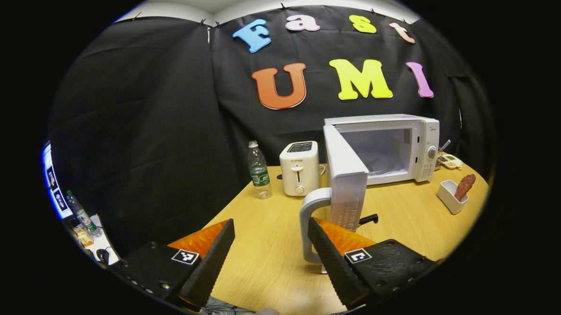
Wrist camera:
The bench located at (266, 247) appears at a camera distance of 28.4 cm.
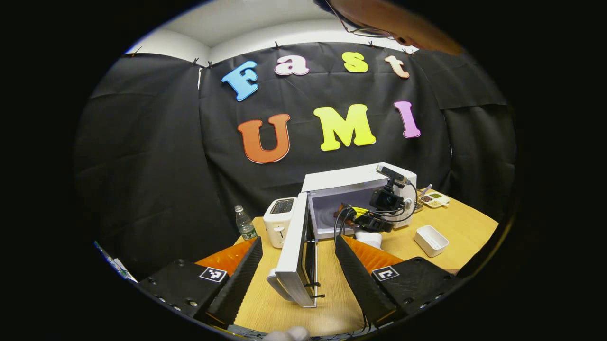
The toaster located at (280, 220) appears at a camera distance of 47.6 cm.
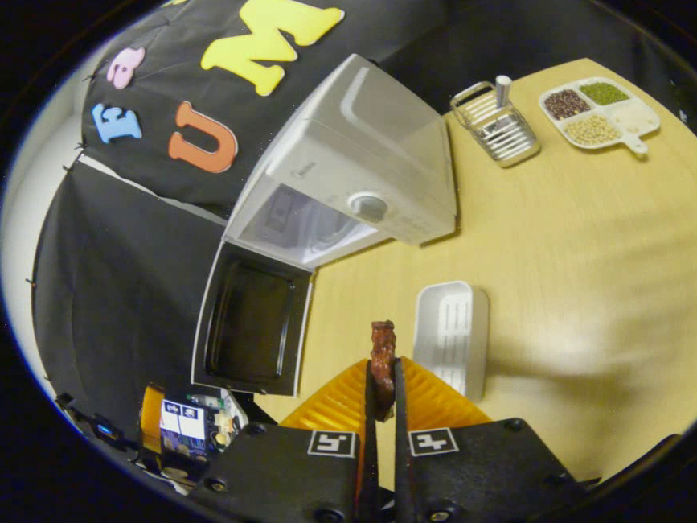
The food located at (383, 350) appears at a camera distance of 13.5 cm.
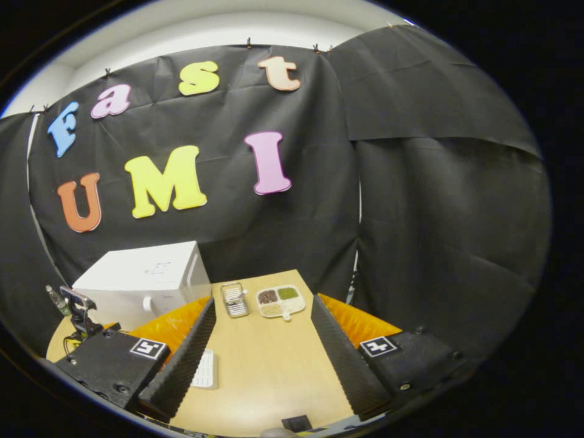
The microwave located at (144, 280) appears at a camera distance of 39.8 cm.
